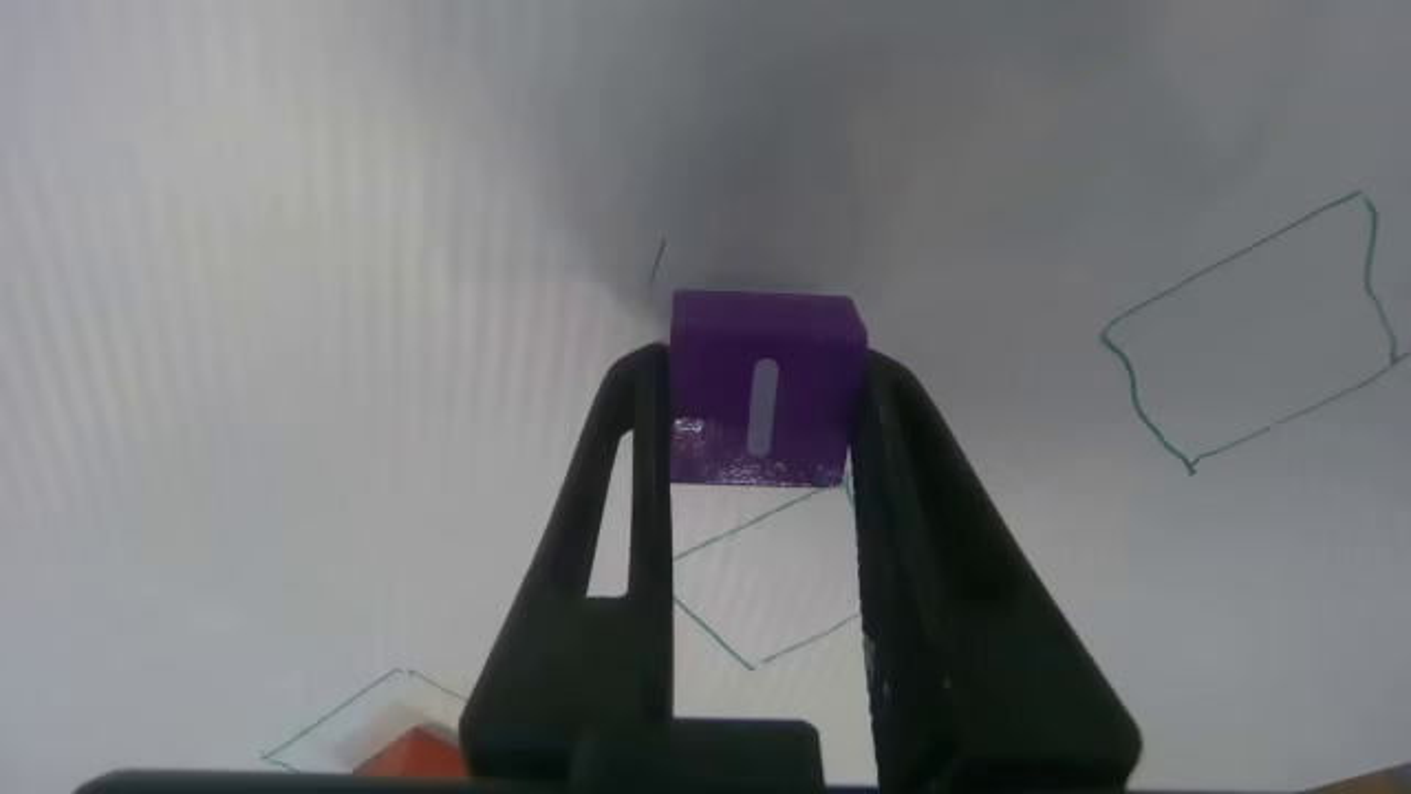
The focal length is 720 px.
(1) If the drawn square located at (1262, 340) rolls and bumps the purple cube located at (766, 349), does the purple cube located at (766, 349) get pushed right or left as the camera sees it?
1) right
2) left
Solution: 2
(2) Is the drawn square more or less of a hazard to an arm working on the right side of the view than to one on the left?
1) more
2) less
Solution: 1
